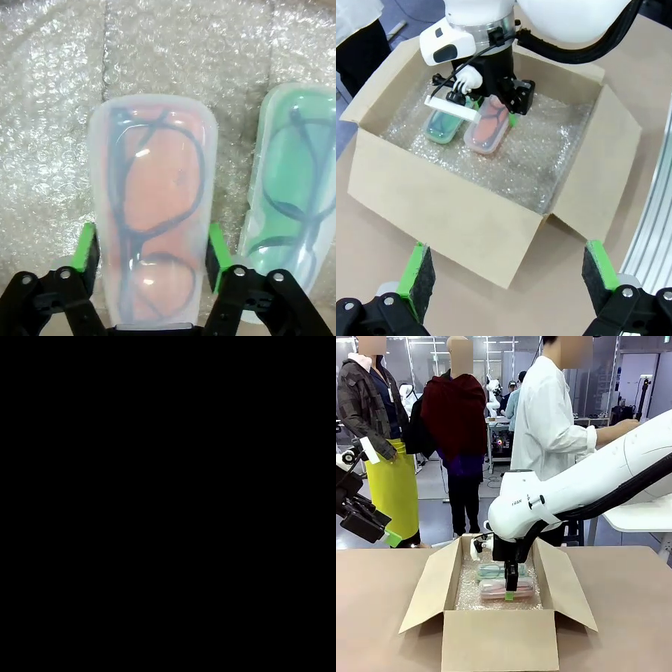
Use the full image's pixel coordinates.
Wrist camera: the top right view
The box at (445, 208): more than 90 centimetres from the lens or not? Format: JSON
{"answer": false}
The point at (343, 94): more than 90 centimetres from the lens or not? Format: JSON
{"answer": true}
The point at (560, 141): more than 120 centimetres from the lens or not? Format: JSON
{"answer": false}
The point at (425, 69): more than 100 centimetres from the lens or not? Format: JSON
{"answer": false}
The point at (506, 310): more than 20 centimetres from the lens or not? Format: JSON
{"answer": true}
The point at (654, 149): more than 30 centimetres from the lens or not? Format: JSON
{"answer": true}
